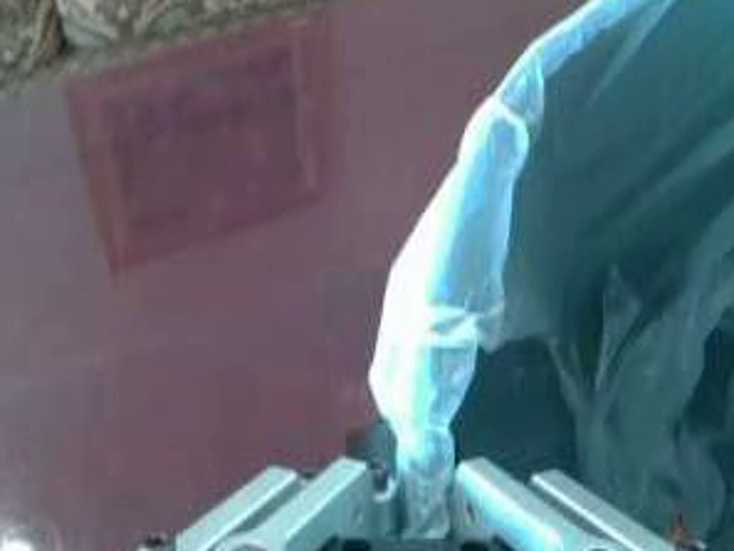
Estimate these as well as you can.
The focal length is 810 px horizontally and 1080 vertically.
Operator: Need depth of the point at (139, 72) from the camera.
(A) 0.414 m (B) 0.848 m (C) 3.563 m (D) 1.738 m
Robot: (B)
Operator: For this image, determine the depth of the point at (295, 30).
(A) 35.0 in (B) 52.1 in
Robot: (A)
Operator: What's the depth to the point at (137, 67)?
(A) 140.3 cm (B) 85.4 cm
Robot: (B)
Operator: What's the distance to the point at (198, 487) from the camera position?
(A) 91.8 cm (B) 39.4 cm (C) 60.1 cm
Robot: (C)
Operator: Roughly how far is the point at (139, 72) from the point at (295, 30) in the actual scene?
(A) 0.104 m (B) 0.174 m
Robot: (B)
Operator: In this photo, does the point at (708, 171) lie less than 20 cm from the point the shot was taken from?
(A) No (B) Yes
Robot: (A)
